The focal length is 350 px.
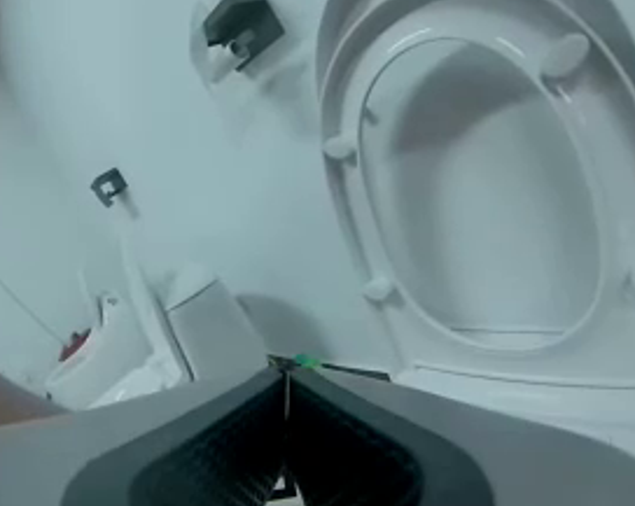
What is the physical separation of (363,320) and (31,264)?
6.579ft

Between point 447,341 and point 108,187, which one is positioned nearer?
point 447,341

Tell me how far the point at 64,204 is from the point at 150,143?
138.5 centimetres

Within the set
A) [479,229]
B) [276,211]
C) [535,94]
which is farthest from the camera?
[276,211]

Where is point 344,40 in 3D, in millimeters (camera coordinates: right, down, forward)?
(28, -203, 301)

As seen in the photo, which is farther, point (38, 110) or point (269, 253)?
point (38, 110)

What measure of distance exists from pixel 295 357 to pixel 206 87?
0.982m

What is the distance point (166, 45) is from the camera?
756 mm

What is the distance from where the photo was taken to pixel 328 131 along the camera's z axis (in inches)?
14.86

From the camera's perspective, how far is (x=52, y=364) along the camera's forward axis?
177.7 centimetres

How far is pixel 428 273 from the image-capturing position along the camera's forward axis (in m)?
0.427

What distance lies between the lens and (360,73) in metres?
0.324

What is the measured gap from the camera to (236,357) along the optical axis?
0.950 m

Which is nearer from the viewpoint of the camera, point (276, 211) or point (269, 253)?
point (276, 211)

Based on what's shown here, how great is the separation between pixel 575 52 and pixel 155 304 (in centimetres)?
91.2

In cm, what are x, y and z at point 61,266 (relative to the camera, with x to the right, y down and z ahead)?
(-155.3, 13.8, 189.6)

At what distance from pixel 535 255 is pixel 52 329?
2350 millimetres

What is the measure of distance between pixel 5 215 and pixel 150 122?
157.3 cm

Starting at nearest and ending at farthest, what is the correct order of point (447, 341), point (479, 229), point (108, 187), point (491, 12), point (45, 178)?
1. point (491, 12)
2. point (479, 229)
3. point (447, 341)
4. point (108, 187)
5. point (45, 178)

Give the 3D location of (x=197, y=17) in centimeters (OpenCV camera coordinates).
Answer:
(-23.0, -44.2, 55.5)

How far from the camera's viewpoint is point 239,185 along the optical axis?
917 millimetres

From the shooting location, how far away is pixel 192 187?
3.468 feet

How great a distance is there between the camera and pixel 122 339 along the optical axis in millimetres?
1485
